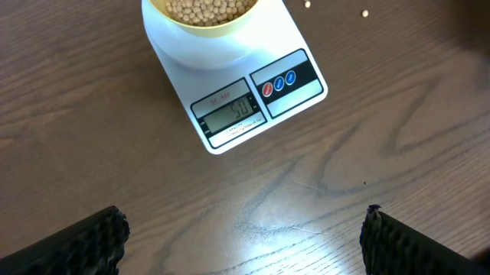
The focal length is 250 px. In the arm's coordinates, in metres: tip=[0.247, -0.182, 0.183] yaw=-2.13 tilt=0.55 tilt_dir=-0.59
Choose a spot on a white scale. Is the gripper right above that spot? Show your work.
White scale: pixel (262, 84)
Spot straight below the gripper: (243, 183)
Error right in the picture ≈ 0.020 m
Error up in the picture ≈ 0.109 m
Picture right, in the arm's axes = (cos(yaw), sin(yaw)) = (cos(-2.13), sin(-2.13)) = (-0.531, -0.848)
Picture up, in the arm's axes = (-sin(yaw), cos(yaw)) = (0.848, -0.531)
Move = error right * picture right + error up * picture up = 0.020 * (-0.531, -0.848) + 0.109 * (0.848, -0.531) = (0.082, -0.075) m
New position = tip + move = (0.247, -0.182) + (0.082, -0.075) = (0.329, -0.257) m
Length of the move = sqrt(0.082^2 + (-0.075)^2) = 0.111 m
Lined up (within 0.02 m)? 0.111 >= 0.02, so no
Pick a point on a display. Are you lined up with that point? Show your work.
Display: pixel (237, 110)
Spot straight below the gripper: (243, 183)
Error right in the picture ≈ -0.008 m
Error up in the picture ≈ 0.080 m
Picture right, in the arm's axes = (cos(yaw), sin(yaw)) = (cos(-2.13), sin(-2.13)) = (-0.531, -0.848)
Picture up, in the arm's axes = (-sin(yaw), cos(yaw)) = (0.848, -0.531)
Move = error right * picture right + error up * picture up = -0.008 * (-0.531, -0.848) + 0.080 * (0.848, -0.531) = (0.072, -0.036) m
New position = tip + move = (0.247, -0.182) + (0.072, -0.036) = (0.319, -0.218) m
Length of the move = sqrt(0.072^2 + (-0.036)^2) = 0.080 m
Lined up (within 0.02 m)? 0.080 >= 0.02, so no
